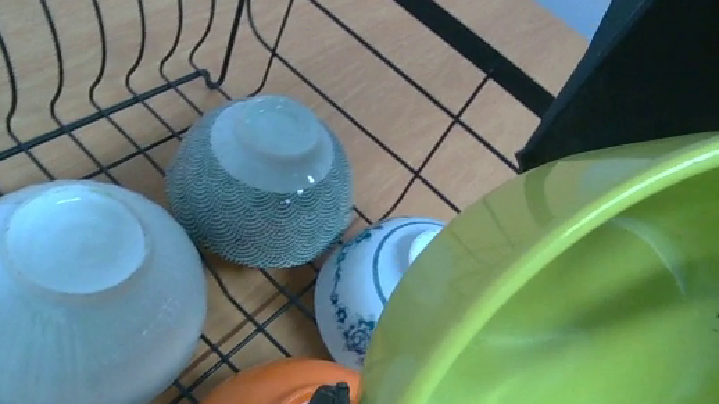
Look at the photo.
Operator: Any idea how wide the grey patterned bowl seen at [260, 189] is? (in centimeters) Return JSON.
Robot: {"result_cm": 10.7}
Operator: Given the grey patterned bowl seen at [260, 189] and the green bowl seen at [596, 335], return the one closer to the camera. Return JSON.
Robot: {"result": "green bowl"}
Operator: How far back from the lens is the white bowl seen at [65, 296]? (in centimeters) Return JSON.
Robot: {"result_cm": 20.7}
